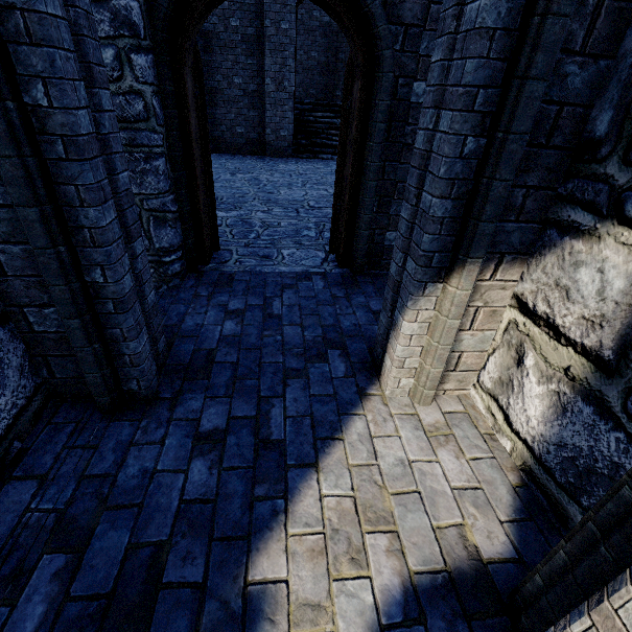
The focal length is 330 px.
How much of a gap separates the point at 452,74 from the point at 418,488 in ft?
6.97

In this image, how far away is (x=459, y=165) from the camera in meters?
1.66

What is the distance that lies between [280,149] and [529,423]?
13.0m

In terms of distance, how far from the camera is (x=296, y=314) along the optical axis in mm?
3377

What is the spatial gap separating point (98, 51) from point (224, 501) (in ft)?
7.82

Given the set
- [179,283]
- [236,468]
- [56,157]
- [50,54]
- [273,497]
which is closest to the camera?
[50,54]

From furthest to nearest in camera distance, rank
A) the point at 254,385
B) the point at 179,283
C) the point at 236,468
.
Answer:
the point at 179,283 → the point at 254,385 → the point at 236,468

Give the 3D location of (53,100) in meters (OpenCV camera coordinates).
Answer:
(-1.07, -0.88, 1.37)

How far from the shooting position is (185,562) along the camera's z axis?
151cm

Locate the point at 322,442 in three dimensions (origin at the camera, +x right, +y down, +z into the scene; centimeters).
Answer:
(4, 80, 211)

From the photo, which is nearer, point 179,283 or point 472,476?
point 472,476

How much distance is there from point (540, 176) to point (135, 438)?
272cm

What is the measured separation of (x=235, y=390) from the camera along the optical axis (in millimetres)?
2441

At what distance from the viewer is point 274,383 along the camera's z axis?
252cm

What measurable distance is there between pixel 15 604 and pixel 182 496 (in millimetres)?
708

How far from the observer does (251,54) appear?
11365 millimetres

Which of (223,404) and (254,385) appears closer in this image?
(223,404)

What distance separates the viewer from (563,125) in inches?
63.8

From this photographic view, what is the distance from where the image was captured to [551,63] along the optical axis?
1.38 meters

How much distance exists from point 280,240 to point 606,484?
14.8ft

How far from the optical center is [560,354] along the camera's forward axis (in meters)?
1.75

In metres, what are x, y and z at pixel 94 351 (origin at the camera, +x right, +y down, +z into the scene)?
(-1.30, 0.21, 1.93)

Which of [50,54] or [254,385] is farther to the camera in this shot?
[254,385]
